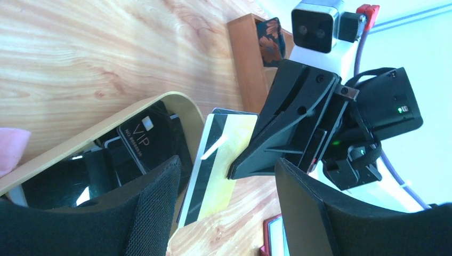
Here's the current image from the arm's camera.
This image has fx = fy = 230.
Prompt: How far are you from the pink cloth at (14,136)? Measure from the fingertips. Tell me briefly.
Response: From the end effector fingertips to the pink cloth at (14,136) it is 125 mm.

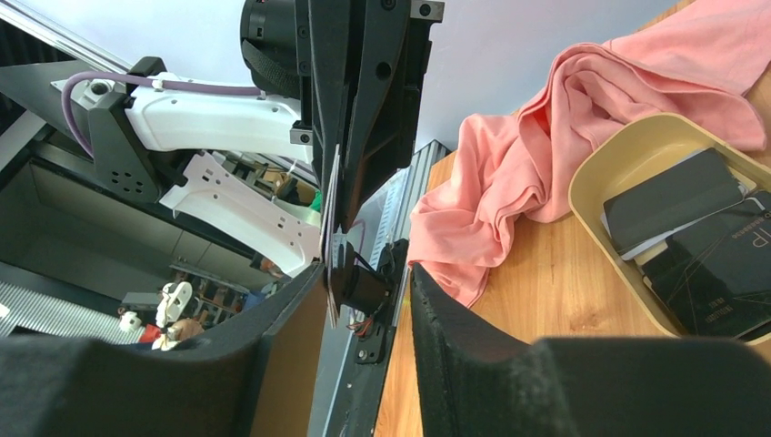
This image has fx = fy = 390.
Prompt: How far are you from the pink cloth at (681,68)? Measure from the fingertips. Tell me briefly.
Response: From the end effector fingertips to the pink cloth at (681,68) it is 355 mm.

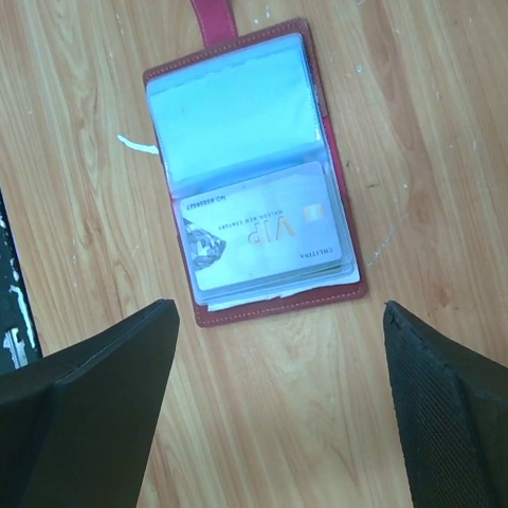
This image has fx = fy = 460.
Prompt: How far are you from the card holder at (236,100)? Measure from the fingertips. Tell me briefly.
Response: From the end effector fingertips to the card holder at (236,100) it is 150 mm.

